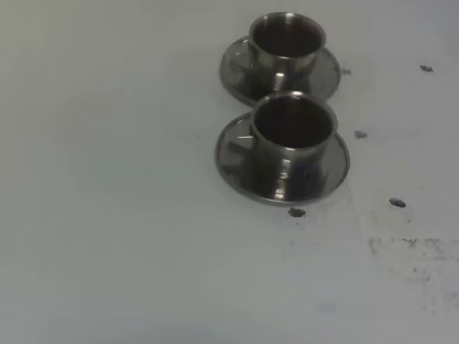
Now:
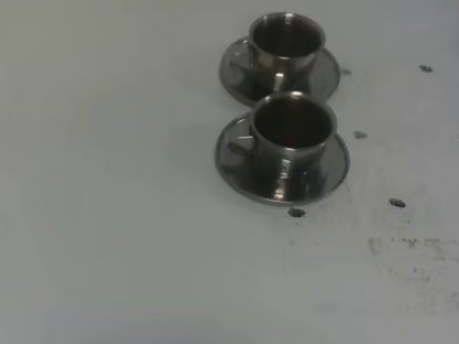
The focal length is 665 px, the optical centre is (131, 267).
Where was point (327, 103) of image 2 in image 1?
[327, 102]
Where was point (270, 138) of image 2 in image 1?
[270, 138]
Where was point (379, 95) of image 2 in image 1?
[379, 95]
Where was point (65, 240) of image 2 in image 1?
[65, 240]
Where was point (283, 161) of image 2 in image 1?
[283, 161]
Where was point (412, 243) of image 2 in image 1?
[412, 243]
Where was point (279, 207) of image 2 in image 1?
[279, 207]
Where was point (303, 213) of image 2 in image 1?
[303, 213]
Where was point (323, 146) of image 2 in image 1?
[323, 145]
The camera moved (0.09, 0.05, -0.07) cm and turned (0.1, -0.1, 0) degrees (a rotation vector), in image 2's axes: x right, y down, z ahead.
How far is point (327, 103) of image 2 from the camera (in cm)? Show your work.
In image 1: (327, 102)
Lens distortion: small
Corrected for the turn = (327, 102) rotated by (-0.1, 0.1, 0) degrees = (328, 103)
Shift in x = 328 − 327 = 1 px, too small to triangulate
Estimated depth ≈ 51.8 cm
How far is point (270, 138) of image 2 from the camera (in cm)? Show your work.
In image 1: (270, 138)
Lens distortion: small
Corrected for the turn = (270, 138) rotated by (-0.1, 0.1, 0) degrees = (271, 139)
Shift in x = 271 − 270 = 1 px, too small to triangulate
Estimated depth ≈ 46.7 cm
